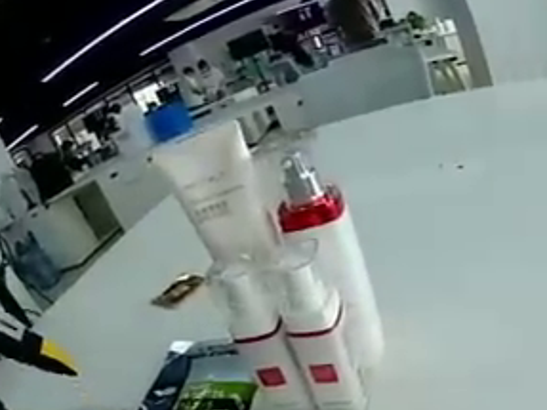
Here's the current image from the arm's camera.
Say the depth of the surface at column 2, row 351.
0.280 meters
How distant is the surface at column 132, row 157 from the surface at column 2, row 351?
2.713 meters
Taking the surface at column 414, row 290 as the closer one, how much farther is the surface at column 132, row 157?
2.508 meters
Estimate how far from the lens the surface at column 96, row 100 is.
5.000 meters
Which is further off, the surface at column 73, row 212 or the surface at column 399, row 283?
the surface at column 73, row 212
Estimate how far the surface at column 96, row 100 lies from the surface at column 399, row 283 in the physical scene.
5.493 meters
